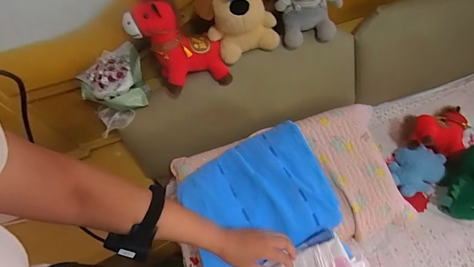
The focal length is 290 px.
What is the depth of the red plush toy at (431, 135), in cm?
98.9
